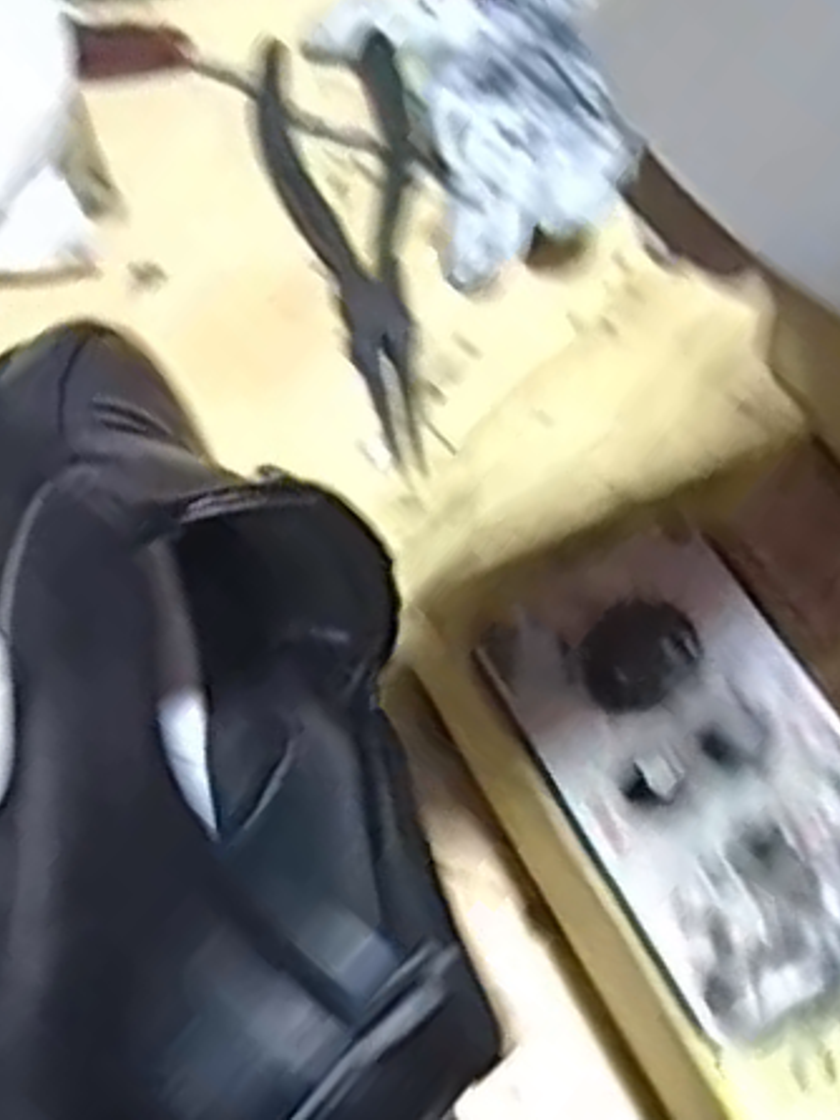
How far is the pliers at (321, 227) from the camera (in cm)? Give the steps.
Edges: (256, 75), (420, 447)
True span across the line of sight ≈ 14.6 cm
Span in the image = sqrt((420 - 256)^2 + (447 - 75)^2) = 407 px
Focal length ≈ 1520 px
Depth = focal length * true span / span in the image = 1520 * 14.6 / 407 = 54.5 cm
